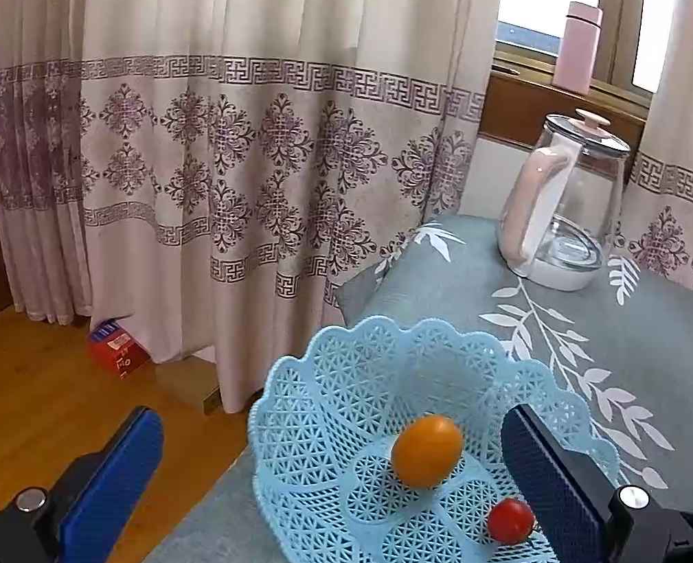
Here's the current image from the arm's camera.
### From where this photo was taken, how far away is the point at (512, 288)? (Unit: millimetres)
441 millimetres

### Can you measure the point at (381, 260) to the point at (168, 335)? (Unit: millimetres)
695 millimetres

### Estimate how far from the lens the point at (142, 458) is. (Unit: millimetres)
92 millimetres

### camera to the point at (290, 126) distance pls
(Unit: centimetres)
68.8 centimetres

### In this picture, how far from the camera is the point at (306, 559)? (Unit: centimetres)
15.1 centimetres

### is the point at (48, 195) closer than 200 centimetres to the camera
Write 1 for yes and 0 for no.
1

